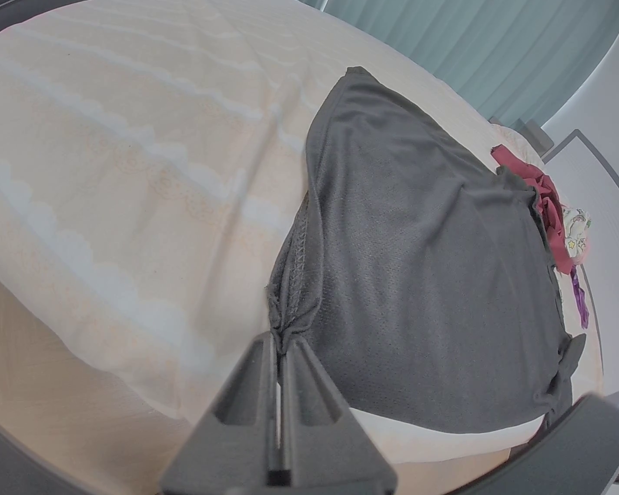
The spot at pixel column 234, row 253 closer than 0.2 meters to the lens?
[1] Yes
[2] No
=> [1] Yes
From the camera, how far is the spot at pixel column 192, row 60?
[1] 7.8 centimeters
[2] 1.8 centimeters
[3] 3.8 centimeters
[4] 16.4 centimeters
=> [4] 16.4 centimeters
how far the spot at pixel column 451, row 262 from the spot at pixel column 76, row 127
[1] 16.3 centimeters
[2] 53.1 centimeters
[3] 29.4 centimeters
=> [3] 29.4 centimeters
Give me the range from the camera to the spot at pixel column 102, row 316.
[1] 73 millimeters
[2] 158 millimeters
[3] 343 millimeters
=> [1] 73 millimeters
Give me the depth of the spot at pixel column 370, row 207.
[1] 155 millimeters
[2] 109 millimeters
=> [1] 155 millimeters
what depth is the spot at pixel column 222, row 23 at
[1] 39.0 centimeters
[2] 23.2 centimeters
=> [2] 23.2 centimeters
